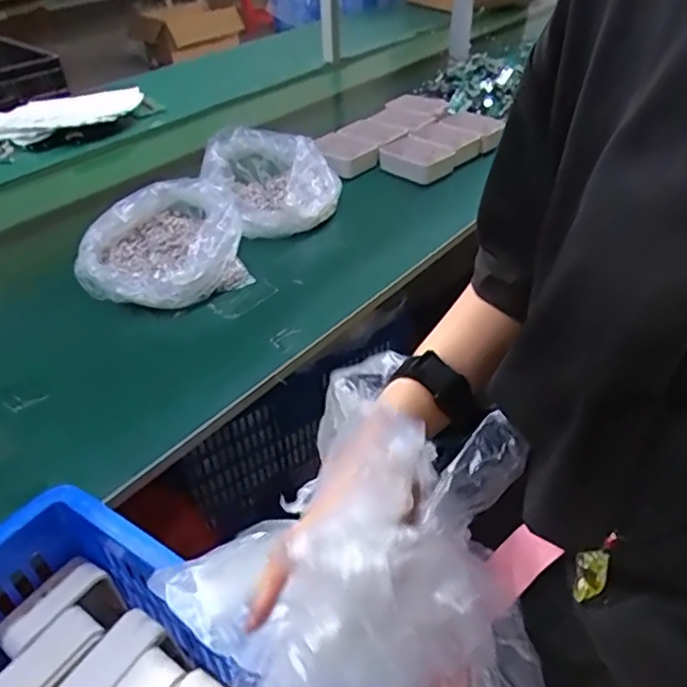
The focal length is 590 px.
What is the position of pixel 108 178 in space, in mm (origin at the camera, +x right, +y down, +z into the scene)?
(-530, -372, 1332)

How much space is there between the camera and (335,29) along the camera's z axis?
1556mm

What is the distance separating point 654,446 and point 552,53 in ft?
0.59

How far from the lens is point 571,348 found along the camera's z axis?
246 mm

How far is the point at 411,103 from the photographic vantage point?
1279 mm

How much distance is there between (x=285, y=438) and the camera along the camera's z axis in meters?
1.25

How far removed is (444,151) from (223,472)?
77.5 cm

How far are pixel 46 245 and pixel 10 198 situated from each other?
0.26 meters

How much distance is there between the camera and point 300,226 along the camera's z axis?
966 mm

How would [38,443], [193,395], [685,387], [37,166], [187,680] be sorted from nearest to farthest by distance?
[685,387] < [187,680] < [38,443] < [193,395] < [37,166]

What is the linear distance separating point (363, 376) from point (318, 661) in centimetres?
22.6

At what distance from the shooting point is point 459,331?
39.3 cm

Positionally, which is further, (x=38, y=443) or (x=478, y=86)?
(x=478, y=86)

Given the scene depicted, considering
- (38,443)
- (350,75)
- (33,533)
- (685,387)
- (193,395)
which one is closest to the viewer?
(685,387)

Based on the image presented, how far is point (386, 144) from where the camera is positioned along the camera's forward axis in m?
1.13

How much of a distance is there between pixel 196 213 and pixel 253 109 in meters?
0.59

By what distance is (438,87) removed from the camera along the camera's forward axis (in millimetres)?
1351

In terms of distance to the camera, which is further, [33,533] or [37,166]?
[37,166]

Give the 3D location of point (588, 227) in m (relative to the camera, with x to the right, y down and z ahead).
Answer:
(0.095, -0.045, 0.229)

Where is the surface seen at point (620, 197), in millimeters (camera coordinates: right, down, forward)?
(102, -54, 219)

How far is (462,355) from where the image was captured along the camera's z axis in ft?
1.26

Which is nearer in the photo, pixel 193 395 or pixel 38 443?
pixel 38 443

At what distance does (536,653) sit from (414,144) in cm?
98.7
